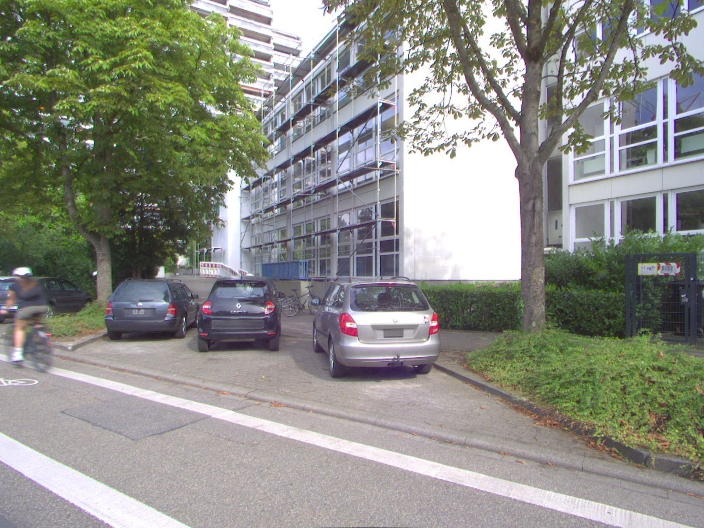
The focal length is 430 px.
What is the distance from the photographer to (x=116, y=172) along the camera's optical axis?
50.0 ft

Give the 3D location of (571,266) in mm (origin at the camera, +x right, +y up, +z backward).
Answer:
(5614, -70, -10890)

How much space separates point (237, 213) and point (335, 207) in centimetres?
1321

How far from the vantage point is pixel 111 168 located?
13.8 metres

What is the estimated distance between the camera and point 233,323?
8788 millimetres

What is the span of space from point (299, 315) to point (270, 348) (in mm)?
7167

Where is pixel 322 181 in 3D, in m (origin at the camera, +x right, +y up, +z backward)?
(-1.43, 3.89, -21.45)

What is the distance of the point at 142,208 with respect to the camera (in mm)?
21484

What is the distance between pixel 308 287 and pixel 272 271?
422 centimetres

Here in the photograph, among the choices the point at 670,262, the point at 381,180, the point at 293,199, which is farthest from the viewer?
the point at 293,199

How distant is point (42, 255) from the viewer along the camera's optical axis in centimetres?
2760

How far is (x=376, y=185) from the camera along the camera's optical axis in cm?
1695

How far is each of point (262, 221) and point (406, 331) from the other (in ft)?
80.0

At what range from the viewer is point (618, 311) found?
31.8 ft

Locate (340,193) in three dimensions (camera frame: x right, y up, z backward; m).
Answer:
(-0.50, 3.04, -19.62)

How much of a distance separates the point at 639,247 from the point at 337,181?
10889 millimetres

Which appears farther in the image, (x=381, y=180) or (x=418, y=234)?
(x=381, y=180)

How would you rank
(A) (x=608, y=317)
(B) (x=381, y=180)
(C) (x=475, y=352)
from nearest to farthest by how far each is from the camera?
1. (C) (x=475, y=352)
2. (A) (x=608, y=317)
3. (B) (x=381, y=180)

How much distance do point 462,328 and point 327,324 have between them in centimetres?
571

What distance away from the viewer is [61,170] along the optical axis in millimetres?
16039

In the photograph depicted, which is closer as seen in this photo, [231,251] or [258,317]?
[258,317]

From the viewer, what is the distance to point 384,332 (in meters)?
6.07
